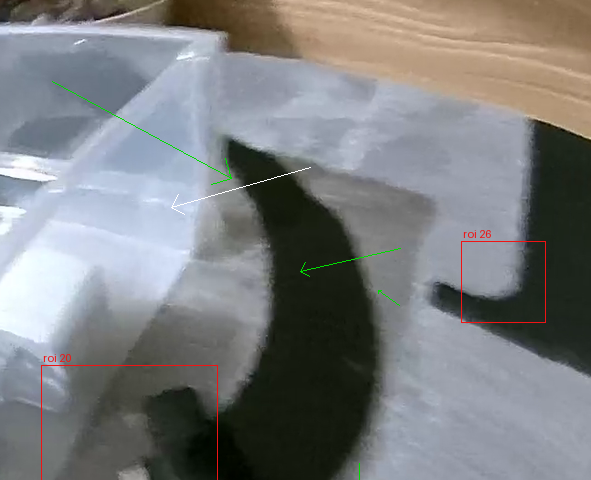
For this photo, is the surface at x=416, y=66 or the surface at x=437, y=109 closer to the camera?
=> surface at x=437, y=109
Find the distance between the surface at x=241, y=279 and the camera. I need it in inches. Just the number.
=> 7.4
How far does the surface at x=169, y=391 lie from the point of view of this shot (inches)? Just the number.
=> 6.0
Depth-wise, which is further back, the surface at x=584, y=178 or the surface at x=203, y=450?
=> surface at x=584, y=178
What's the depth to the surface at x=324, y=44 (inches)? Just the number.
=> 13.0
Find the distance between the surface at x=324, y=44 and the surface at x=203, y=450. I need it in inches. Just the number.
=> 10.4
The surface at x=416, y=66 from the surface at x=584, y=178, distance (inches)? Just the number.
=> 4.8
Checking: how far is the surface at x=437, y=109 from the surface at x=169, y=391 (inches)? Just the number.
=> 7.7
